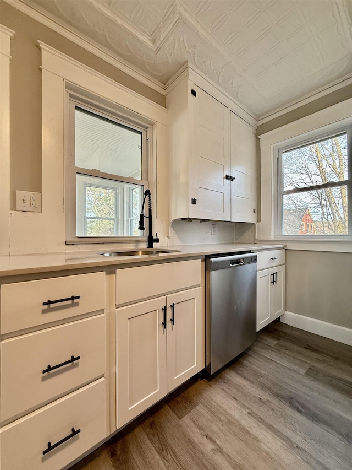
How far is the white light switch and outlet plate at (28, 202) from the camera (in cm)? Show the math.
Edges: (15, 201), (41, 201)
Real size ≈ 16.7 cm
Size in pixels = 41 - 15 = 26 px
Focal length ≈ 190 px
Distance from the camera = focal length · real size / size in pixels = 190 · 16.7 / 26 = 122.0 cm
